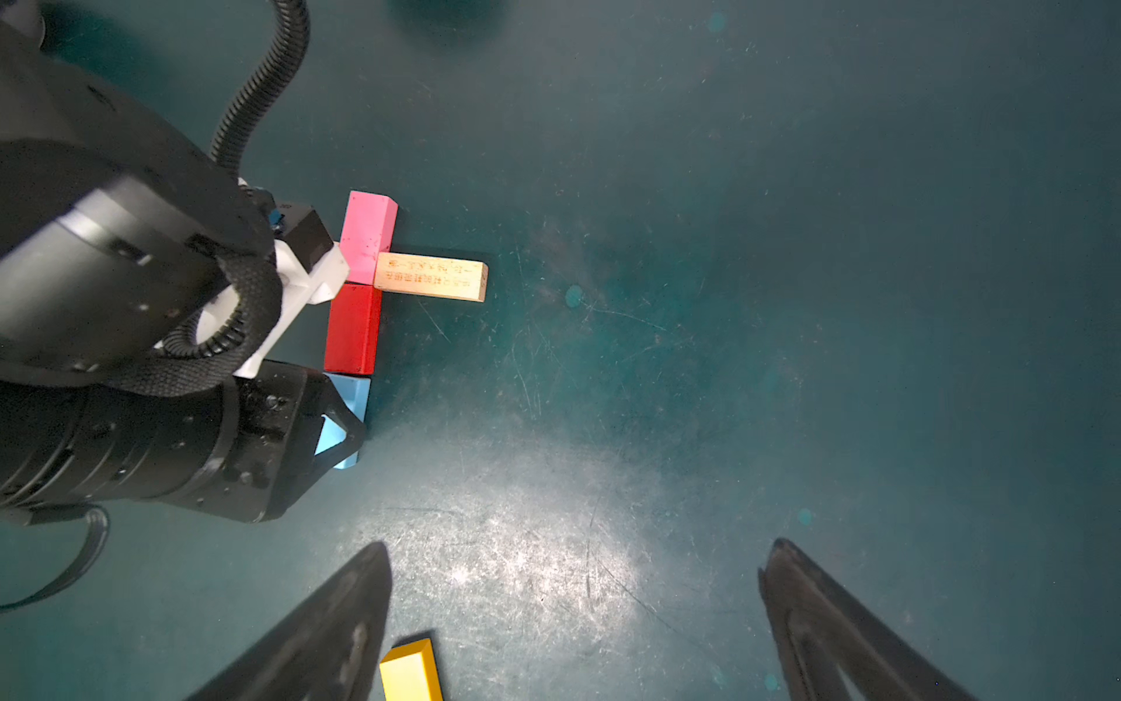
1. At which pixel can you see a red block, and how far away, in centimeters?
354,328, 28 cm
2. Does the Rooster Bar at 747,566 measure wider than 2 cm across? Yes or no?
I can't spot any Rooster Bar.
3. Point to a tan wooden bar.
432,278
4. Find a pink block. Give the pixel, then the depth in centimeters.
366,237, 28 cm
